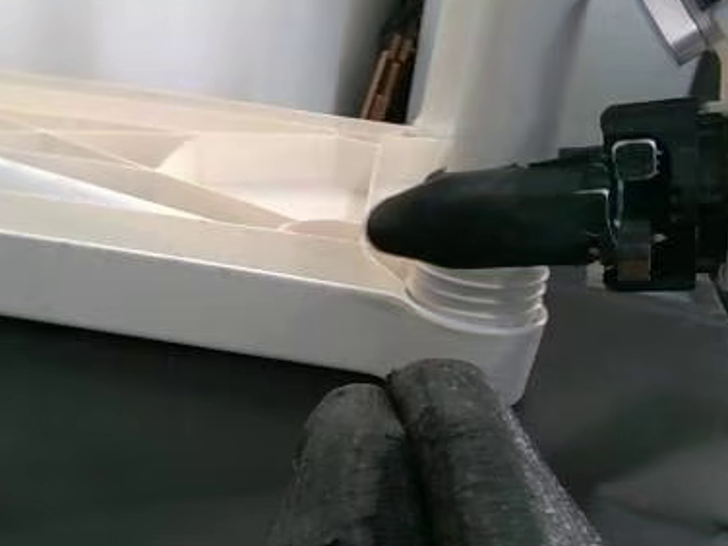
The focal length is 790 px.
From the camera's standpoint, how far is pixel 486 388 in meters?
0.088

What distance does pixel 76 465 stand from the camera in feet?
0.769

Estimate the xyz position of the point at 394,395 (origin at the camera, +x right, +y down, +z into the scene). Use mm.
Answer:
(3, 14, 88)

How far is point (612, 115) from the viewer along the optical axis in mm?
249

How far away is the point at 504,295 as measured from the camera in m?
0.271

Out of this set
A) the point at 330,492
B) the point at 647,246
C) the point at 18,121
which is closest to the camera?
the point at 330,492

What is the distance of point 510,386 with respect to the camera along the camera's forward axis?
288 mm

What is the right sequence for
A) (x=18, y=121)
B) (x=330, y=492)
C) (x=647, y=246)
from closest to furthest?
(x=330, y=492)
(x=647, y=246)
(x=18, y=121)

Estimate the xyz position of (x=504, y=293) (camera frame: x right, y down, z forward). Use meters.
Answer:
(0.048, 0.007, 0.272)

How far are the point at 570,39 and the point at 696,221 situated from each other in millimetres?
73

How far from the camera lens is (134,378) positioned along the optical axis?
287mm

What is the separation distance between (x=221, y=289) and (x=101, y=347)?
2.21 inches

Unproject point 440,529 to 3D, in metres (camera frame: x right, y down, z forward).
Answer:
(0.006, 0.021, 0.065)

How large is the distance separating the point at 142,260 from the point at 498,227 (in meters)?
0.129

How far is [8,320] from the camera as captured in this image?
0.314 meters

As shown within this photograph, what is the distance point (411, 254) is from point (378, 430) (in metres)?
0.187

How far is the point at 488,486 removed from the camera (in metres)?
0.067

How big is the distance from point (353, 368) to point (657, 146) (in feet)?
0.414

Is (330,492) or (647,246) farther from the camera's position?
(647,246)

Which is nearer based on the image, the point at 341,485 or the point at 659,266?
the point at 341,485

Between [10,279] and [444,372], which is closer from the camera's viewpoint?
[444,372]

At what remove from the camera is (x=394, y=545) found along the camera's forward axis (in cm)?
6.4

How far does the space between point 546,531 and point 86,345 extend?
0.269 m
